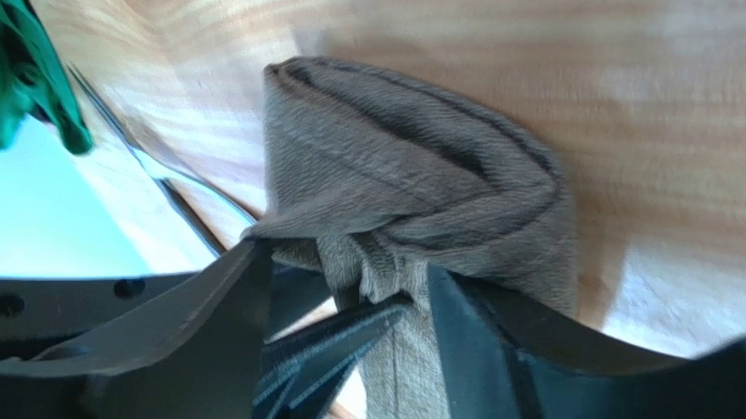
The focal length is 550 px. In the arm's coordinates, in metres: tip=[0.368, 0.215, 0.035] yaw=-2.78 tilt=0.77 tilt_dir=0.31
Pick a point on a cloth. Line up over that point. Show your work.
Cloth: pixel (417, 184)
Going straight down, the gripper lands at: (410, 198)
Offset right in the image ≈ 0.016 m
Offset up in the image ≈ 0.034 m
Image right, in the arm's axes = (cos(yaw), sin(yaw)) = (cos(-2.78), sin(-2.78)) = (-0.935, -0.354)
Image up, in the arm's axes = (-sin(yaw), cos(yaw)) = (0.354, -0.935)
Move = offset right * image right + offset up * image up = 0.016 * (-0.935, -0.354) + 0.034 * (0.354, -0.935) = (-0.003, -0.037) m
Target = tip + move = (0.368, 0.215) + (-0.003, -0.037) = (0.365, 0.178) m
Length of the move = sqrt((-0.003)^2 + (-0.037)^2) = 0.037 m
Already lined up (within 0.02 m)? 0.037 >= 0.02, so no
